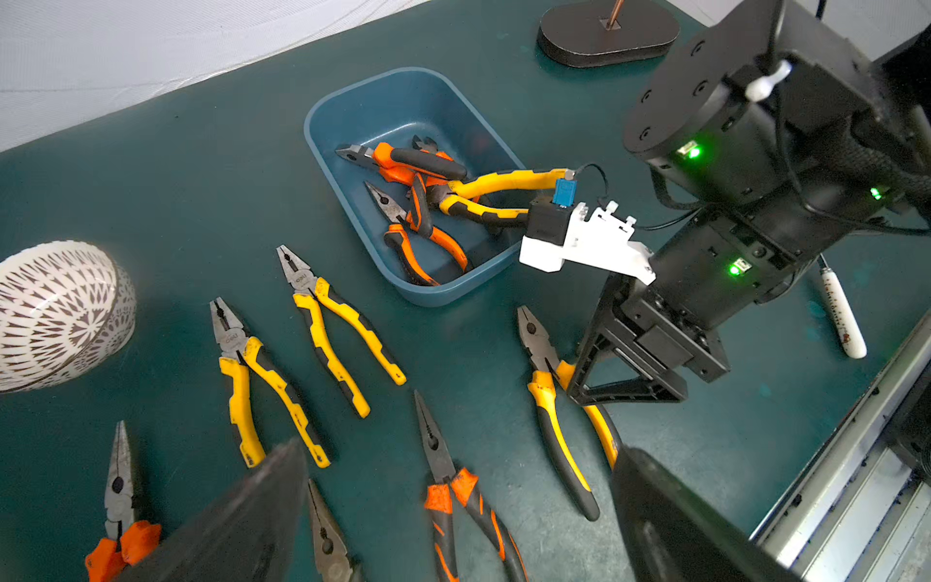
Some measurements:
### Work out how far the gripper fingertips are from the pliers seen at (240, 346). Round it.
Measured from the fingertips, the pliers seen at (240, 346) are 27 centimeters away.

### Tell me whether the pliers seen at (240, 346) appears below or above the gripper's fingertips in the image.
In the image, the pliers seen at (240, 346) is above the gripper's fingertips.

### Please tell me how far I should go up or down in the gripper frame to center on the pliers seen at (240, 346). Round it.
The gripper's vertical error to the pliers seen at (240, 346), expressed in its own frame, is 9 centimeters down.

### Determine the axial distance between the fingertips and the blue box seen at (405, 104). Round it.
In the pointing direction, the distance still to close between the jaws and the blue box is 38 centimeters.

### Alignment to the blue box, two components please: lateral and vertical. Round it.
Aligning the claw with the blue box in the gripper's frame takes 7 centimeters left and 9 centimeters up.

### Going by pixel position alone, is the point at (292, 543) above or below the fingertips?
In the image, the point at (292, 543) is below the fingertips.

